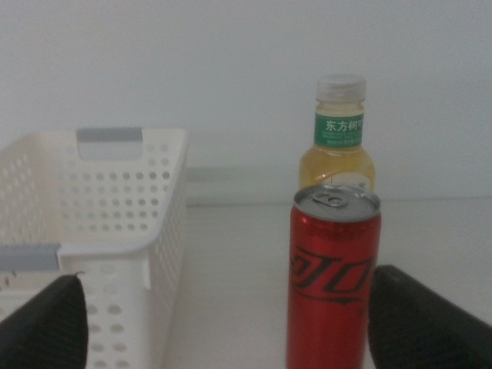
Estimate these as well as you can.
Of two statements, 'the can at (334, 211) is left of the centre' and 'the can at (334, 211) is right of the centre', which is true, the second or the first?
the second
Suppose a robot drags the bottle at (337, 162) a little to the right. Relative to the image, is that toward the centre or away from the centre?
away from the centre
